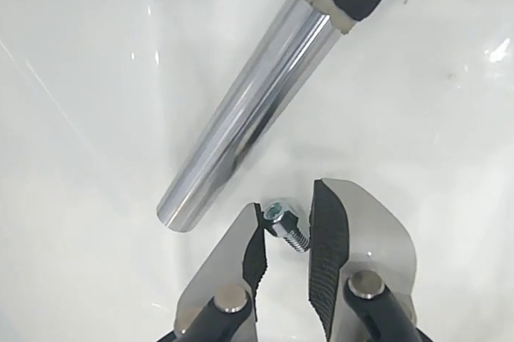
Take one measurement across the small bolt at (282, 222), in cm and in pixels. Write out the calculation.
True size ≈ 2.0 cm
Edge pixels: (274, 201), (293, 249)
Size in pixels = √((293 − 274)² + (249 − 201)²) = 52 px
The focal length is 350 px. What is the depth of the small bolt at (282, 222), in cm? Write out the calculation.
Distance = focal length × true size ÷ size in pixels = 350 × 2.0 ÷ 52 = 13.5 cm
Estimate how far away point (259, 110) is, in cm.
10.5
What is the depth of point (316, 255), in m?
0.110
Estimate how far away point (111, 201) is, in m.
0.152
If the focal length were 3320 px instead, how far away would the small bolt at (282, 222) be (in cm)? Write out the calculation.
Distance = focal length × true size ÷ size in pixels = 3320 × 2.0 ÷ 52 = 127.7 cm
